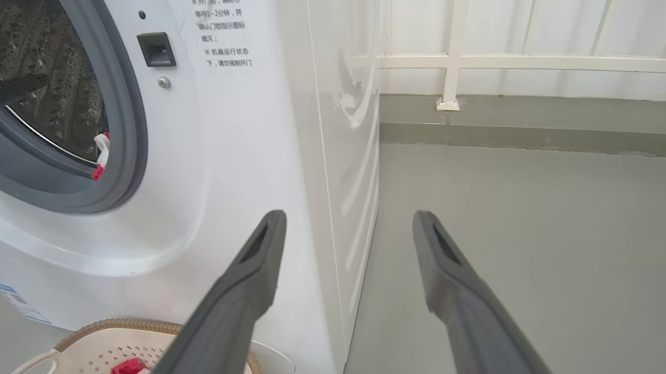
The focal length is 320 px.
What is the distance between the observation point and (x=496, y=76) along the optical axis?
3.261 feet

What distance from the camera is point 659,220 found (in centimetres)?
64.6

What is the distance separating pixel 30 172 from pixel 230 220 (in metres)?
0.294

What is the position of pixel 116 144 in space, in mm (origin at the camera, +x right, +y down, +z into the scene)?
(-182, -35, 266)

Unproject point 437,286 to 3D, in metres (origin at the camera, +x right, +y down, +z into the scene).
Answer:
(0.026, 0.025, 0.080)

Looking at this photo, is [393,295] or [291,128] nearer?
[291,128]

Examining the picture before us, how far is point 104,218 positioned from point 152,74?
203mm

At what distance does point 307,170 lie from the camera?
0.225 metres

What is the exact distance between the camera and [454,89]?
0.927 meters

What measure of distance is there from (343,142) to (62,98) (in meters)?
0.505

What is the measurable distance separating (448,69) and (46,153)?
0.910 metres

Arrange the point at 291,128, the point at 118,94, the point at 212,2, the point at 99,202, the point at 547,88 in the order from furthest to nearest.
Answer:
1. the point at 547,88
2. the point at 99,202
3. the point at 118,94
4. the point at 291,128
5. the point at 212,2

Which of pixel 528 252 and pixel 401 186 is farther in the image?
pixel 401 186

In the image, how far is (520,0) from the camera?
2.710ft

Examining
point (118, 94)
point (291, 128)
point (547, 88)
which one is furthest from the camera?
point (547, 88)

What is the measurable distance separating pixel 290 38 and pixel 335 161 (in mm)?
132

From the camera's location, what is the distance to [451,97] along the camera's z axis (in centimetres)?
94.3

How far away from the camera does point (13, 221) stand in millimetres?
389

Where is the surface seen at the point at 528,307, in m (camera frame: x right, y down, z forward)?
(0.324, 0.201, 0.530)

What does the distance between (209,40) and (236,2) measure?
0.091 feet

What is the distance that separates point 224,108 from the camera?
199mm

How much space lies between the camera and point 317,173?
243 mm

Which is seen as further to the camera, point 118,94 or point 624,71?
point 624,71
